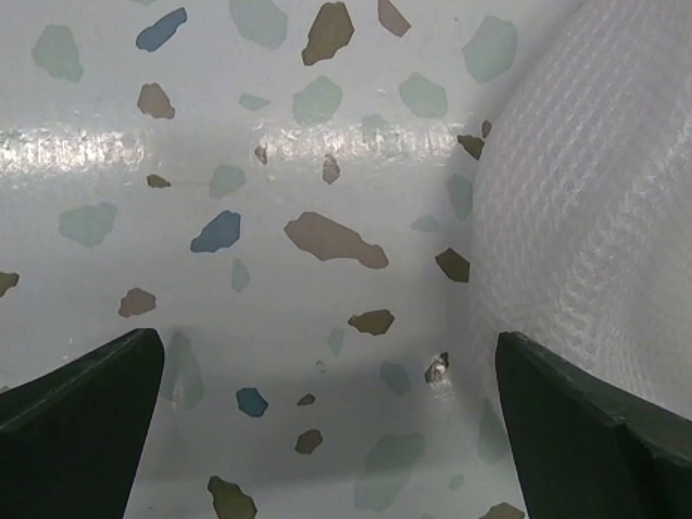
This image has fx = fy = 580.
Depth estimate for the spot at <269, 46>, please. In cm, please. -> 16.3 cm, roughly.
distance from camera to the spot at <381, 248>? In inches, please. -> It's about 6.7 in away.
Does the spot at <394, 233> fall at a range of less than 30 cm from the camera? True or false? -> true
